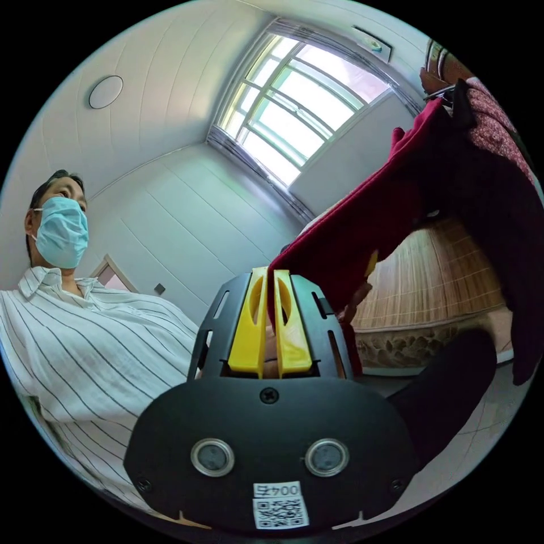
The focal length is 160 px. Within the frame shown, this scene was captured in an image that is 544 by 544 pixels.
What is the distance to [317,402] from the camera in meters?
0.042

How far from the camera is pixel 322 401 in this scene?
0.042 meters

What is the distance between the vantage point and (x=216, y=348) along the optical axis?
0.066 m

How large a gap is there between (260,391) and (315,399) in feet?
0.062

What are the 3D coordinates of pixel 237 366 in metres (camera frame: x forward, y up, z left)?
(0.060, -0.038, 0.015)

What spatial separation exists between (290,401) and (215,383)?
0.089ft

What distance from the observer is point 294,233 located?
2986 mm

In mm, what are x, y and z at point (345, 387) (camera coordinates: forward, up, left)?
(45, -40, -26)

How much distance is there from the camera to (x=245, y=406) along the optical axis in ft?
0.136

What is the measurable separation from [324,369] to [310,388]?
0.014m

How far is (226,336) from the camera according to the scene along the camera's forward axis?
0.071 m

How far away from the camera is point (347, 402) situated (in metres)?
0.041

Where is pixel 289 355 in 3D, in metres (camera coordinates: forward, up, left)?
(0.064, -0.034, -0.007)

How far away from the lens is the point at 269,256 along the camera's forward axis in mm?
2606

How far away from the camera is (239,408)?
0.134 ft

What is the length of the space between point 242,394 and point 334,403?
0.032 metres
